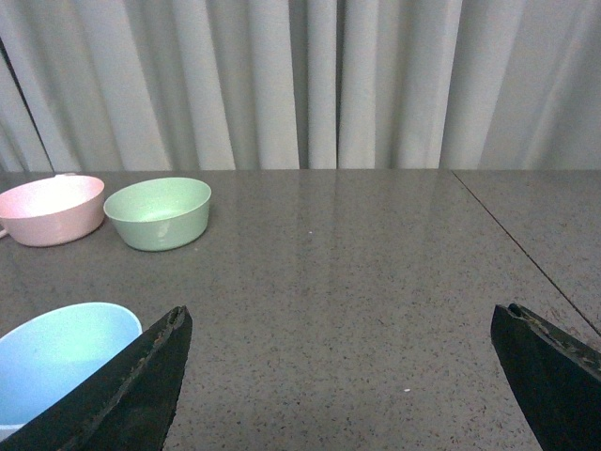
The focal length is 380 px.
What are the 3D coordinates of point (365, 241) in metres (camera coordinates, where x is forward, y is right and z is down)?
(0.428, 0.074, 0.014)

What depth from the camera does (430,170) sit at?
2.033 feet

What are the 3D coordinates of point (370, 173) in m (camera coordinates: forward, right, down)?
(0.610, 0.113, -0.092)

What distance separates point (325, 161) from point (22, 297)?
454mm

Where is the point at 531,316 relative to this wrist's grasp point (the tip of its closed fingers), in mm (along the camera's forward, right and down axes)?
(-11, 48, -2)

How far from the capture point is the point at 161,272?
38.3 cm

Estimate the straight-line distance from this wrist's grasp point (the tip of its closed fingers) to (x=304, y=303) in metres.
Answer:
0.242

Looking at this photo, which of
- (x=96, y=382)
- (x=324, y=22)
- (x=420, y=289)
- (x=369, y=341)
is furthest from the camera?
(x=324, y=22)

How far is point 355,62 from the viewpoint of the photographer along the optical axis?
1.788ft

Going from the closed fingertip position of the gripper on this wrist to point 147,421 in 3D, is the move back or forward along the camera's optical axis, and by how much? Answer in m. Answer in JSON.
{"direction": "back", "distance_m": 0.024}

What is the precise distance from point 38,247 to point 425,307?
0.424m

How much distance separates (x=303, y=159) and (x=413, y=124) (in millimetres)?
190

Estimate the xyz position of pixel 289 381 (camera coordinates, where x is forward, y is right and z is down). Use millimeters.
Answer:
(266, -8, 108)

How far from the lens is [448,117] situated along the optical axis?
618mm

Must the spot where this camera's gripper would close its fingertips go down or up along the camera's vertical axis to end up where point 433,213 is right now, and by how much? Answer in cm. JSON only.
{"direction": "up", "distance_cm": 4.4}

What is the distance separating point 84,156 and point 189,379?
1.776ft

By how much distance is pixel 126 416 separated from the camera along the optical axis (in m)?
0.070

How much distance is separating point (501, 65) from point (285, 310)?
500 millimetres

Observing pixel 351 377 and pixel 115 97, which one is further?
pixel 115 97

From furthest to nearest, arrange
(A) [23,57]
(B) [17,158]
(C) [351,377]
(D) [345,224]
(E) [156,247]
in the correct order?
(B) [17,158] > (A) [23,57] > (D) [345,224] > (E) [156,247] > (C) [351,377]

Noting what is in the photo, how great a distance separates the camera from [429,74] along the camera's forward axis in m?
0.556

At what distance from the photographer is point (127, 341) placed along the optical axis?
21.4 centimetres

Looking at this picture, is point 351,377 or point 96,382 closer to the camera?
point 96,382

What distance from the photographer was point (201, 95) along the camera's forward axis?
574 mm

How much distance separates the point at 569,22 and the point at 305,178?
0.446 m

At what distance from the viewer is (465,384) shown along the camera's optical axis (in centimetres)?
26.0

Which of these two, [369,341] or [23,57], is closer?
[369,341]
